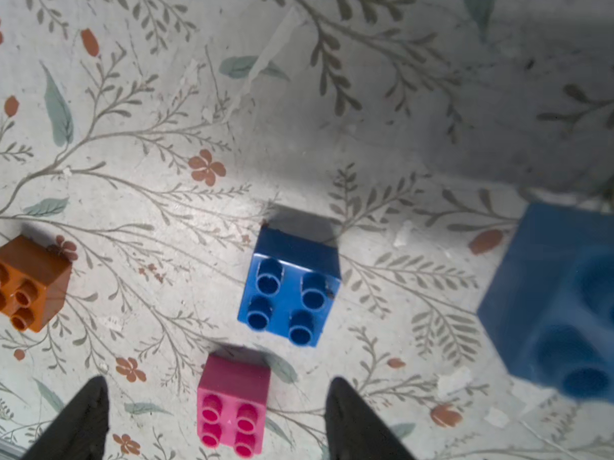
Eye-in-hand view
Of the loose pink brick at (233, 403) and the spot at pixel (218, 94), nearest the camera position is the spot at pixel (218, 94).
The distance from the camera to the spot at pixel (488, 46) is 11.2 cm.
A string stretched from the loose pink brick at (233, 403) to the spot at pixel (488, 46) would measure 15.4 cm.
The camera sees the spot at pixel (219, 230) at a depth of 14.0 cm.
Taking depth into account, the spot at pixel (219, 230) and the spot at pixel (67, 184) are 7.3 cm apart.
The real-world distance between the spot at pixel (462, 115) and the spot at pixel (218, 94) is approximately 7.9 cm.
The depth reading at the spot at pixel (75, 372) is 18.2 cm.
